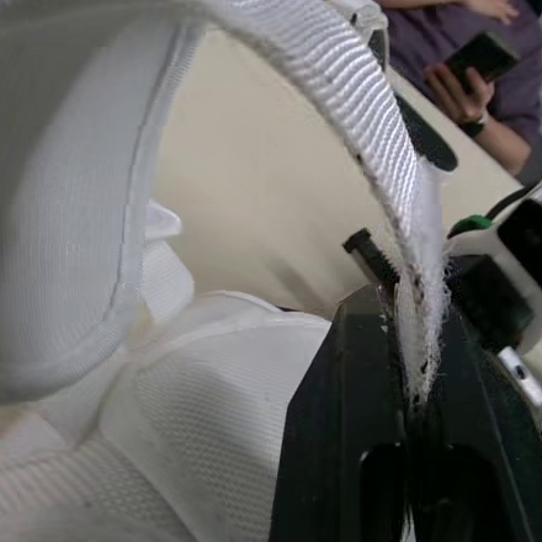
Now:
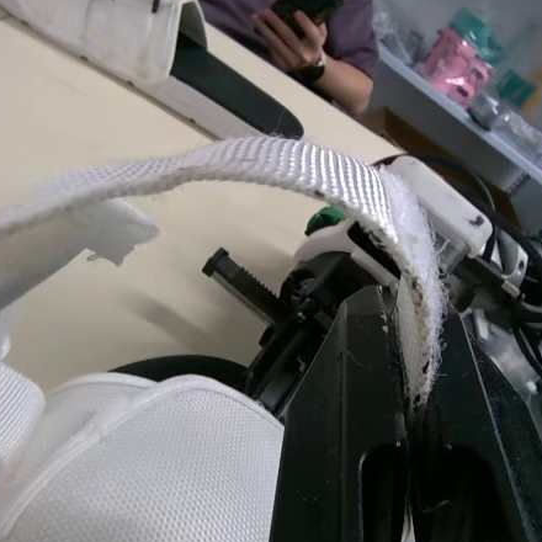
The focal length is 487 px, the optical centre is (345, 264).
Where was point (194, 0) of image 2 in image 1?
[383, 29]
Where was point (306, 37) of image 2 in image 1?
[473, 93]
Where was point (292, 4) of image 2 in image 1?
[466, 60]
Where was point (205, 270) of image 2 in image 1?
[345, 245]
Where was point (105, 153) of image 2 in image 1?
[278, 140]
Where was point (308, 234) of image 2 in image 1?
[451, 236]
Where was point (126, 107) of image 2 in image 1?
[303, 110]
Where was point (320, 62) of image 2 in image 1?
[481, 120]
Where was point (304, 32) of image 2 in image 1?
[472, 88]
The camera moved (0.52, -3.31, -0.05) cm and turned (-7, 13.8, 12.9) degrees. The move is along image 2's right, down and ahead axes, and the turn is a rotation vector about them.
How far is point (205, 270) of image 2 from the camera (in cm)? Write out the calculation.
Same point in image 1: (345, 245)
Lens distortion: small
Corrected for the turn = (345, 245) rotated by (7, -13.8, -12.9) degrees = (214, 198)
Shift in y = 198 - 270 = -72 px
Pixels from centre = 198 - 264 = -66 px
Depth = (focal length × move down - pixels from centre × move ahead) / shift = (487 × (-3.31) - (-66) × (-0.05)) / (-72) = (-1611.97 - 3.3) / (-72) = -1615.27 / (-72) = 22.4 cm
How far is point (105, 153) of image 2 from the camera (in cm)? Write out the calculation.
Same point in image 1: (278, 140)
Lens distortion: small
Corrected for the turn = (278, 140) rotated by (7, -13.8, -12.9) degrees = (110, 97)
Shift in y = 97 - 153 = -56 px
Pixels from centre = 97 - 264 = -167 px
Depth = (focal length × move down - pixels from centre × move ahead) / shift = (487 × (-3.31) - (-167) × (-0.05)) / (-56) = (-1611.97 - 8.35) / (-56) = -1620.32 / (-56) = 28.9 cm
